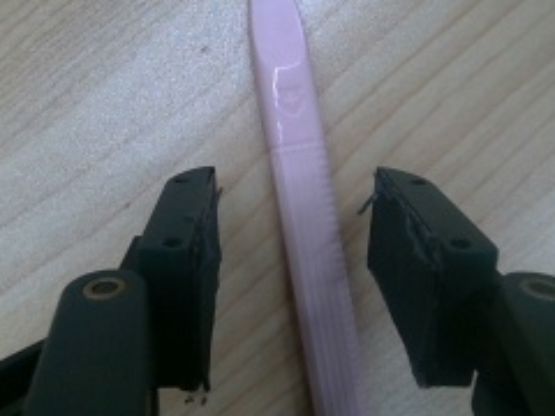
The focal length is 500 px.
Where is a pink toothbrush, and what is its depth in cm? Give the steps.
Pixel: (285, 84)
Edge pixels: (283, 221), (333, 212)
Size in pixels = √((333 − 283)² + (221 − 212)²) = 51 px
Real size ≈ 1.2 cm
Distance from the camera = focal length × real size / size in pixels = 500 × 1.2 / 51 = 11.8 cm
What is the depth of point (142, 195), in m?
0.117
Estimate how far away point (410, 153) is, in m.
0.119
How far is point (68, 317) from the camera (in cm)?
6.6
